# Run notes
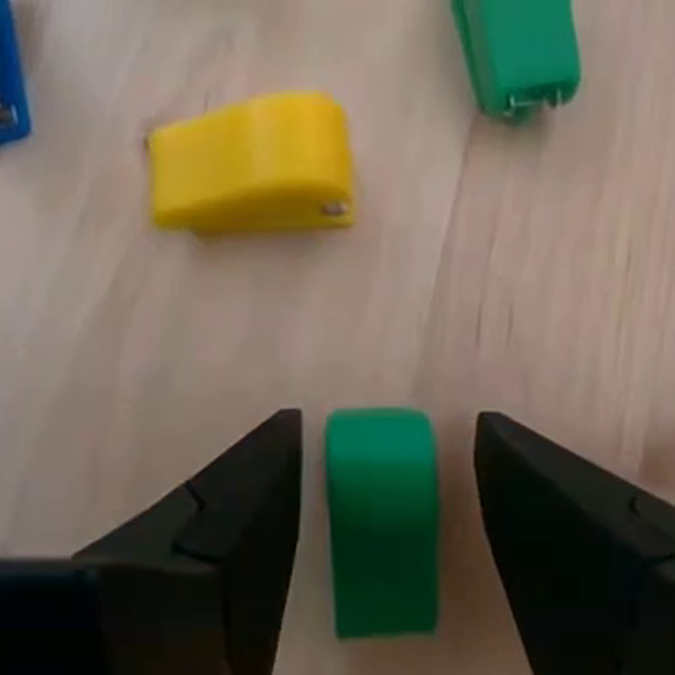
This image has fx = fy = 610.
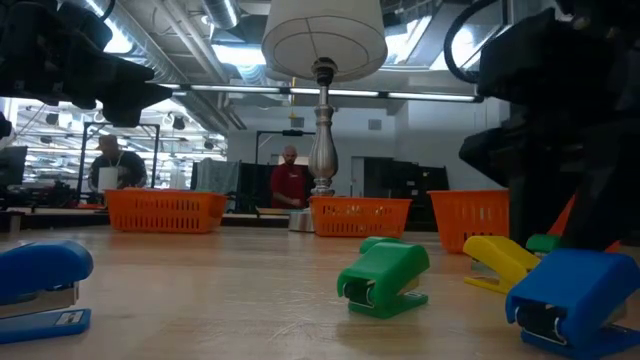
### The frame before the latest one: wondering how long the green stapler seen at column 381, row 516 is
It's 3.6 cm long.

